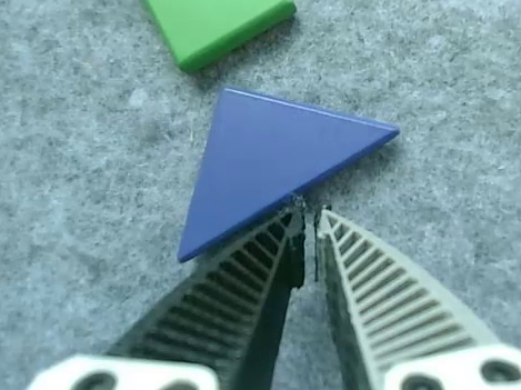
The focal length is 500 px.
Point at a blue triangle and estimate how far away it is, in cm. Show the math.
Location: (271, 147)
Edge pixels: (224, 88), (290, 197)
Apparent span = sqrt((290 - 224)^2 + (197 - 88)^2) = 127 px
True span ≈ 3.3 cm
Depth = focal length * true span / apparent span = 500 * 3.3 / 127 = 13.0 cm
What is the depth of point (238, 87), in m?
0.140
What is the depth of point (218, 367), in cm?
7.8
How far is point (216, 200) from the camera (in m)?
0.127
